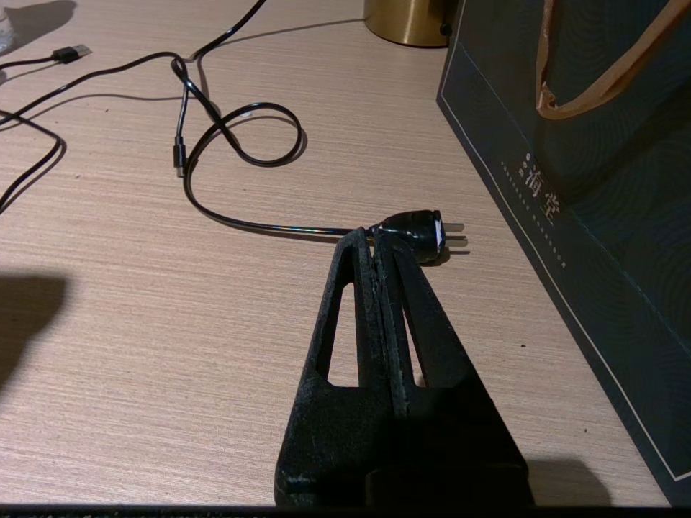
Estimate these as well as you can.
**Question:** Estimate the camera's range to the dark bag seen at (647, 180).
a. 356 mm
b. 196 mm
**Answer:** b.

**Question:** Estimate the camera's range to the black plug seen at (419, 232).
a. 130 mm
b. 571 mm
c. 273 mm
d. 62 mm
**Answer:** c.

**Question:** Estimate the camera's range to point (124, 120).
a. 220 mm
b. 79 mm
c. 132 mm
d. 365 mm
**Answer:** d.

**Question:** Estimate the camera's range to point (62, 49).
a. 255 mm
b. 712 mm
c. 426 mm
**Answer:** c.

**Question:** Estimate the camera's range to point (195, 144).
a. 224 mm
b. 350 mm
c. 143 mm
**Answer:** b.

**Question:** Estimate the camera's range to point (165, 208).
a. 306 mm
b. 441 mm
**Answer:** a.

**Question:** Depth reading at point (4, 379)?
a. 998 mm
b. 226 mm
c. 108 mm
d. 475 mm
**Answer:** b.

